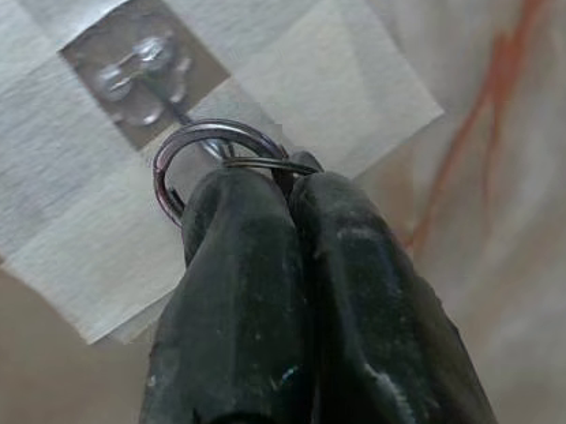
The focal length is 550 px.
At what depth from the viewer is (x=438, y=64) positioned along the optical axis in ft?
0.437

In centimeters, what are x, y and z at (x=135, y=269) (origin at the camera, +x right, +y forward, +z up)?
(-3.2, 11.8, -1.2)

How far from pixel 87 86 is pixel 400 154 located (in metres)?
0.076

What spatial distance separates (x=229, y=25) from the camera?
10.8cm

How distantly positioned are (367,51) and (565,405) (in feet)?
0.523

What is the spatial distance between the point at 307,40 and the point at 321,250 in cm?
6.1

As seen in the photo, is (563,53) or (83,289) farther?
(563,53)

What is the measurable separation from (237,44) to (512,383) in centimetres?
14.9

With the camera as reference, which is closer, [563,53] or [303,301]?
[303,301]

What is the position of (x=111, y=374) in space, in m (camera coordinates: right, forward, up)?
(-0.039, 0.125, -0.037)

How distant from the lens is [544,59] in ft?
0.487

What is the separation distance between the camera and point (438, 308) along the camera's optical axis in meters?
0.069

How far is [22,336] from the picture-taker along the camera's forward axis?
0.373ft

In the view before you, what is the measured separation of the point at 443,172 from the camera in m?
0.146

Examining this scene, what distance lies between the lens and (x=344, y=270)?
2.59 inches

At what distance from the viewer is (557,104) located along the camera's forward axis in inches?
6.15

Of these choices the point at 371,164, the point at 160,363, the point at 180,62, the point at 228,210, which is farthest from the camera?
the point at 371,164

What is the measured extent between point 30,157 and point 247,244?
2.30 inches

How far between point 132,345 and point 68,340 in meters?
0.014

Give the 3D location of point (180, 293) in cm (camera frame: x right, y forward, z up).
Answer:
(-1.3, 6.7, -1.0)

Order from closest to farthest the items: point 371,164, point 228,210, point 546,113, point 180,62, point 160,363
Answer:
1. point 160,363
2. point 228,210
3. point 180,62
4. point 371,164
5. point 546,113

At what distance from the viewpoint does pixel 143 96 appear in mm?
106
